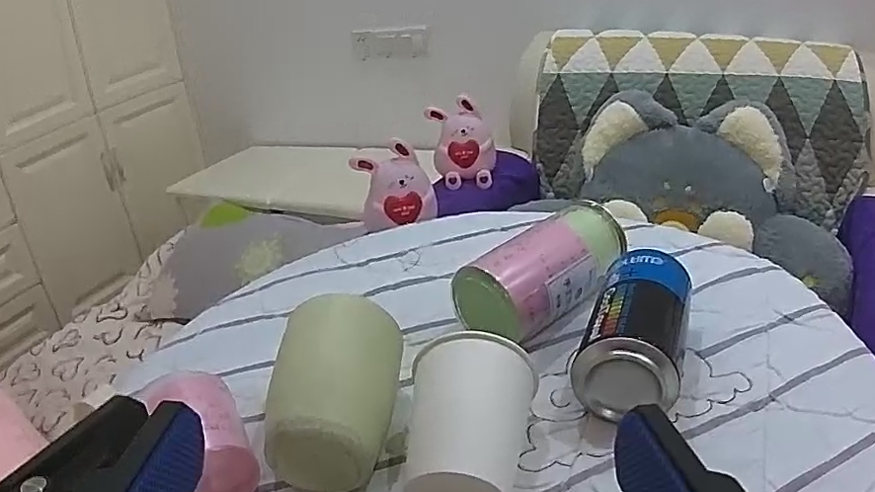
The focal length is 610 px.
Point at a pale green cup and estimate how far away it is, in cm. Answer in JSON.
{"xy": [336, 369], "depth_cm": 32.5}
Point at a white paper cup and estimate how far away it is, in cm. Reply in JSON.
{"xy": [473, 378], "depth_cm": 30.6}
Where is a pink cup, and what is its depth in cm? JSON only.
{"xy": [231, 472], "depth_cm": 30.5}
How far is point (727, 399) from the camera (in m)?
0.326
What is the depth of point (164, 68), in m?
1.975
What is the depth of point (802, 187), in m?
0.872
